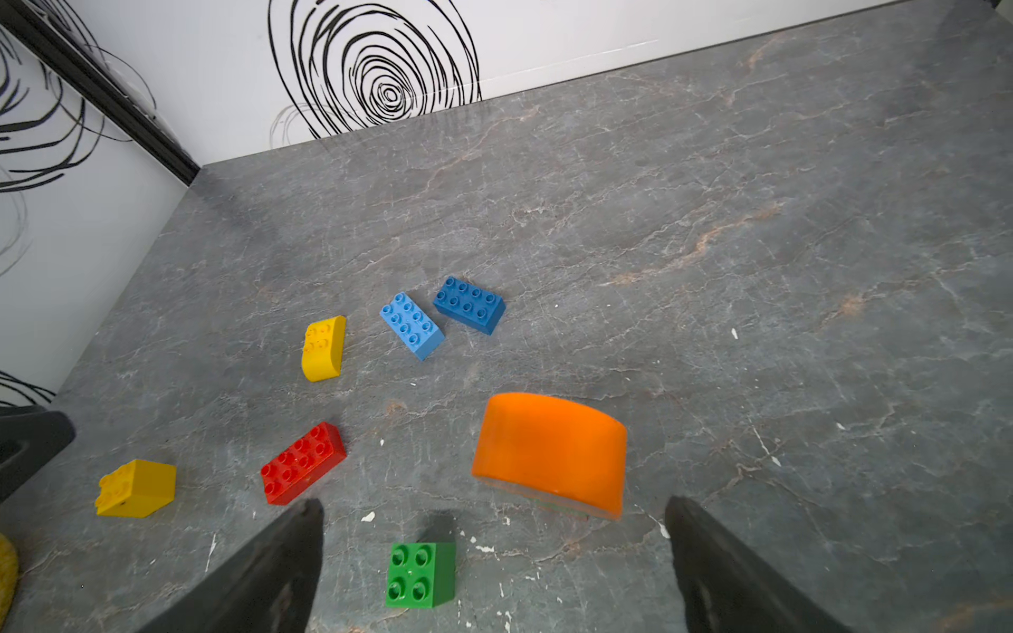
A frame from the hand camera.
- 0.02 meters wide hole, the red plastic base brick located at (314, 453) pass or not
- no
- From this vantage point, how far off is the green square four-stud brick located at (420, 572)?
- 0.222 meters
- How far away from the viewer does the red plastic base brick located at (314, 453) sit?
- 0.300 meters
